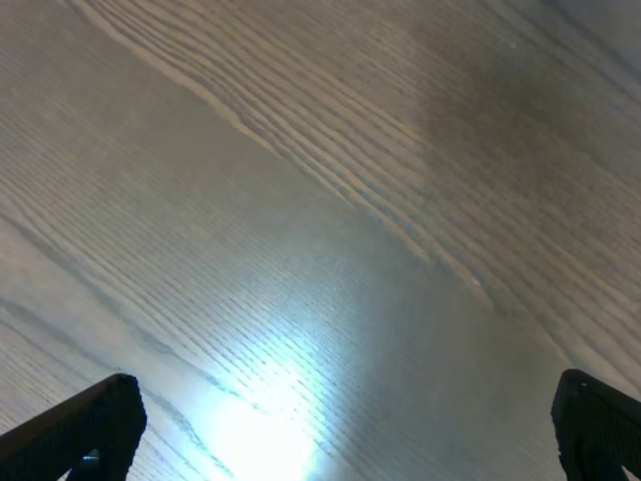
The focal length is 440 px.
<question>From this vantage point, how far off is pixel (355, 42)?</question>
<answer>36.2 centimeters</answer>
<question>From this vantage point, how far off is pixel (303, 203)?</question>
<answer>36.8 centimeters</answer>
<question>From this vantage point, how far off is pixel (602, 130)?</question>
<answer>33.6 centimeters</answer>
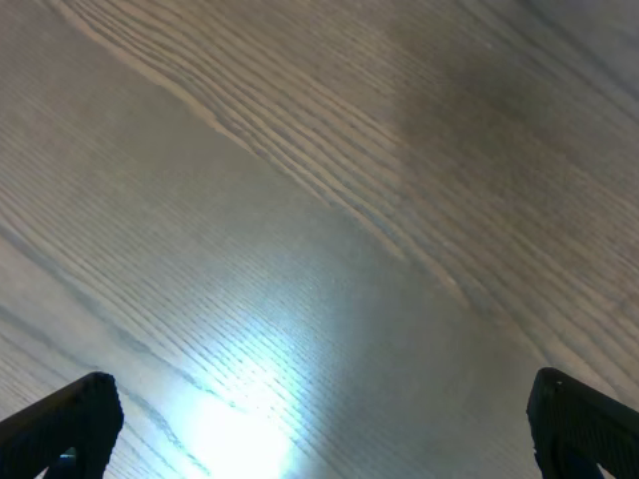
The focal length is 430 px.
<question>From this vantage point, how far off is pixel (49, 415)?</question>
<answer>7.5 centimeters</answer>
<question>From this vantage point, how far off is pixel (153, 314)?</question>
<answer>37.6 centimeters</answer>
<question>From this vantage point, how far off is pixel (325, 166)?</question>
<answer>36.4 centimeters</answer>
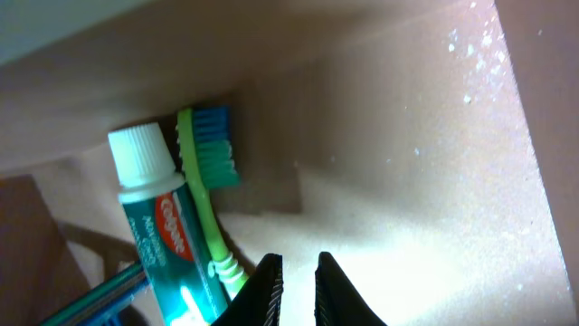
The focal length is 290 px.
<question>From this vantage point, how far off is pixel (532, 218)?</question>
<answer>11.7 centimeters</answer>
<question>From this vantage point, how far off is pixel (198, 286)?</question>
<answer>10.2 centimeters</answer>
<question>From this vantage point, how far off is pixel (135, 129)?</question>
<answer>9.5 centimeters</answer>
